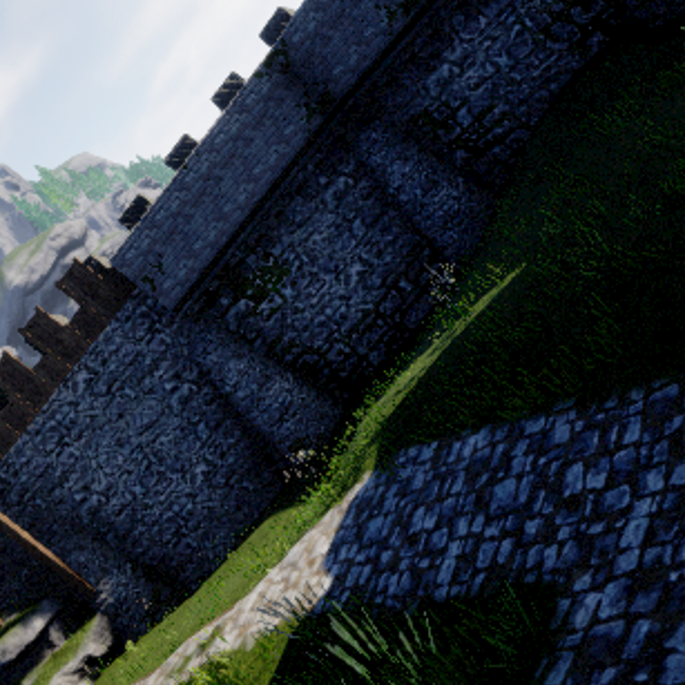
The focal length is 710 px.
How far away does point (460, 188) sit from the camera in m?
21.3

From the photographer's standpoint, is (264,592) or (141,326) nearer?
(264,592)

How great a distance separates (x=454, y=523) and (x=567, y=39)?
13254mm

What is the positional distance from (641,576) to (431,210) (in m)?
15.5

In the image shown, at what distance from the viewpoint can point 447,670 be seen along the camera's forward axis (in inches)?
319

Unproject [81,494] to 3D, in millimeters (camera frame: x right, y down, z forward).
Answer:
(-8933, 5081, 23933)

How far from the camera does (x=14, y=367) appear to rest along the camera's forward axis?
2248 cm

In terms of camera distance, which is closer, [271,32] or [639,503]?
[639,503]

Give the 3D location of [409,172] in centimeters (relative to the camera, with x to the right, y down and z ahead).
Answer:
(185, -509, 2130)

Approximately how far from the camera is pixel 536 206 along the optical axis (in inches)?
639

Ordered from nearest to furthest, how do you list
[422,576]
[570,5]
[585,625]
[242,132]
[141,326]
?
[585,625] < [422,576] < [570,5] < [242,132] < [141,326]

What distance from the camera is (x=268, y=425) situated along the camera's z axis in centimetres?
2267

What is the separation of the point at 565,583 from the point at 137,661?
53.8 ft

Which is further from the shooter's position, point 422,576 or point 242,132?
point 242,132

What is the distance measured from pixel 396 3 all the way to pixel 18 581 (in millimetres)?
21873

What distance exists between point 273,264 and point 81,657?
1363cm

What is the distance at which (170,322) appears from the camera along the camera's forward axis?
22.8 metres

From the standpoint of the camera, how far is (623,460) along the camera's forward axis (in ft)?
27.5

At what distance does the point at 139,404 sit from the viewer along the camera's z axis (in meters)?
23.4

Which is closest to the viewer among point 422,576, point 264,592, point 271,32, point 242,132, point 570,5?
point 422,576

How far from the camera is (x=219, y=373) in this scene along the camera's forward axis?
22678 millimetres

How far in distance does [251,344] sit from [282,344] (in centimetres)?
101

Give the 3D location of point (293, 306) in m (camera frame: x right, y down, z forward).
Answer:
(-1.70, -1.24, 23.18)
